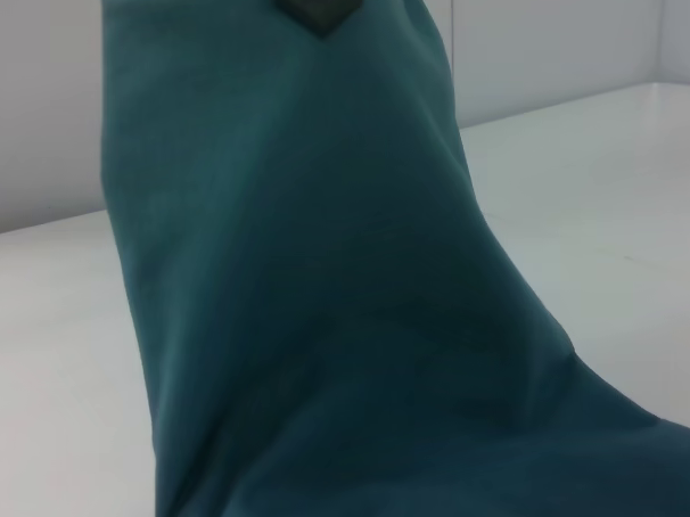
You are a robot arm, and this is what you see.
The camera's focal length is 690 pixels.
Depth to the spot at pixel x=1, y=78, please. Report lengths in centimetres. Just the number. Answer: 65.7
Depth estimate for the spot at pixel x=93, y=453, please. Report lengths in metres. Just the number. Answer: 0.329
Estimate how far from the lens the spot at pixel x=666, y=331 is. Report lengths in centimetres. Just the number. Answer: 38.8
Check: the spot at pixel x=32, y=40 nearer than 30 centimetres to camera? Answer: no
